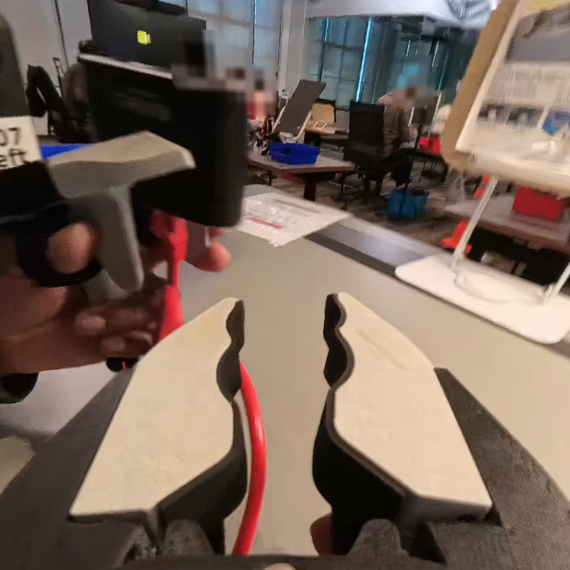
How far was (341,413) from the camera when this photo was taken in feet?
0.256

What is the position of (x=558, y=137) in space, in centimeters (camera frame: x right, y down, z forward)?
(34.2, -17.8, 49.3)

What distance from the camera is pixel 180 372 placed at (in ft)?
0.298

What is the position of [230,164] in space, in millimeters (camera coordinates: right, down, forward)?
(-21, -44, 150)

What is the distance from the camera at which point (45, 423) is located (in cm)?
25.9

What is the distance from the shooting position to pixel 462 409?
79mm

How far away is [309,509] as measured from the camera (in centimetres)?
21.7

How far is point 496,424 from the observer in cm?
7.5

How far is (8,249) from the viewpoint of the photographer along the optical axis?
0.182 metres

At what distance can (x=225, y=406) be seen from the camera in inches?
3.14

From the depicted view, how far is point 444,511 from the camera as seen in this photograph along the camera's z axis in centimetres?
5.9

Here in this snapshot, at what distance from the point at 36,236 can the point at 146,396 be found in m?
0.119

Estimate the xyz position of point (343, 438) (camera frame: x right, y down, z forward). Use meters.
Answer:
(0.012, 0.031, 0.072)
